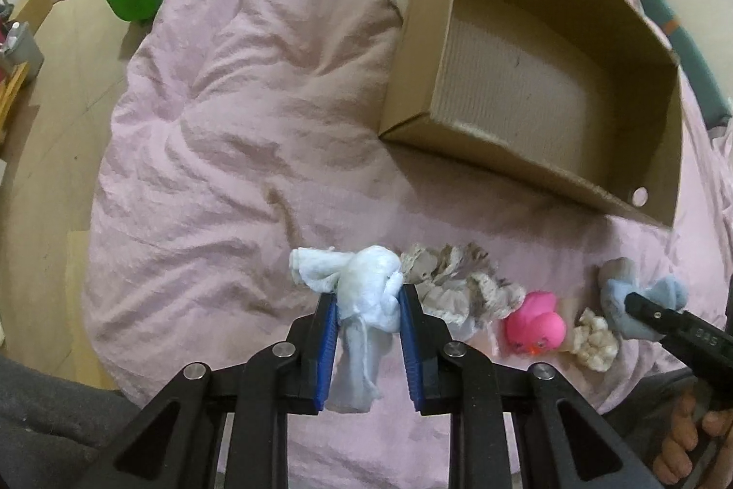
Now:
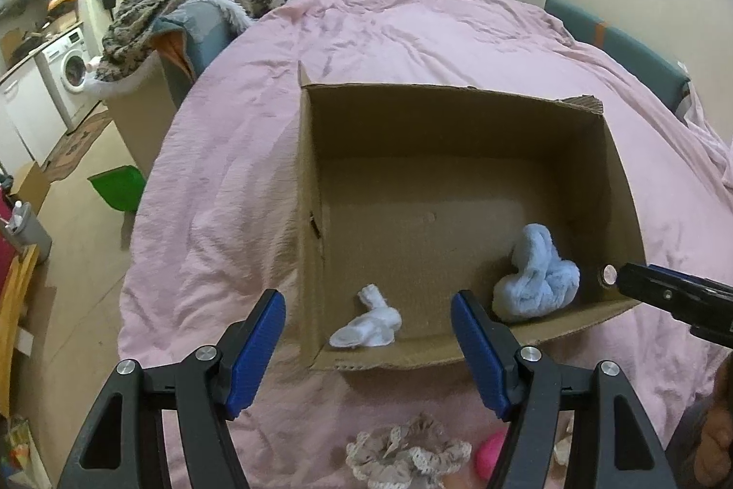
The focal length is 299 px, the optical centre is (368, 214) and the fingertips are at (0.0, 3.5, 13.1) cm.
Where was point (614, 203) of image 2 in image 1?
[667, 132]
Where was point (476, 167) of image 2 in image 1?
[558, 42]
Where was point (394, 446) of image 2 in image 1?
[447, 271]
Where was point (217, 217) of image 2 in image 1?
out of view
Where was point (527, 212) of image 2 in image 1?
[588, 103]
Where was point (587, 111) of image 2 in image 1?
[667, 53]
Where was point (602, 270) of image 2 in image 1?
[634, 190]
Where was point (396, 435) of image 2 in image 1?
[455, 256]
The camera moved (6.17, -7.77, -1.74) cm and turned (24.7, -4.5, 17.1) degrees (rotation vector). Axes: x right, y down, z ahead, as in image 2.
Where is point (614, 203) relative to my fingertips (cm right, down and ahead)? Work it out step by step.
Match in image 1: (667, 132)
Lens distortion: too large to triangulate
Estimated depth ≈ 21.2 cm
Right of the camera ≈ 23.4 cm
Down from the camera ≈ -1.0 cm
From the fingertips = (right, down, depth) − fingertips = (23.4, -1.0, 21.2) − (0.0, 3.5, 13.1) = (23.4, -4.5, 8.1) cm
Between the fingers? no
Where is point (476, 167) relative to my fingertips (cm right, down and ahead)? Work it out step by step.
Match in image 1: (558, 42)
Lens distortion: too large to triangulate
Estimated depth ≈ 29.9 cm
Right of the camera ≈ 11.5 cm
Down from the camera ≈ -5.0 cm
From the fingertips = (right, down, depth) − fingertips = (11.5, -5.0, 29.9) − (0.0, 3.5, 13.1) = (11.5, -8.5, 16.8) cm
Between the fingers? no
